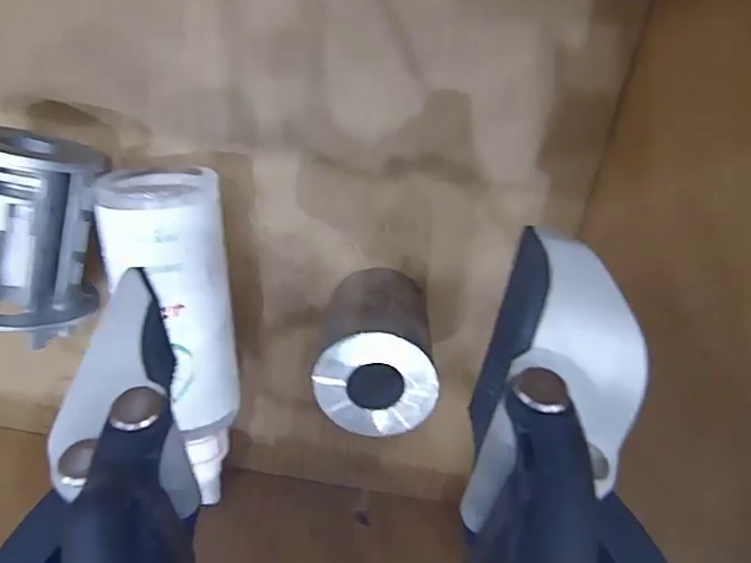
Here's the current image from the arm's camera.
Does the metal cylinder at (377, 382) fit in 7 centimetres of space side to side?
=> yes
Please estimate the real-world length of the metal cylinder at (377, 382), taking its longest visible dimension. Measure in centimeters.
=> around 5.6 centimetres
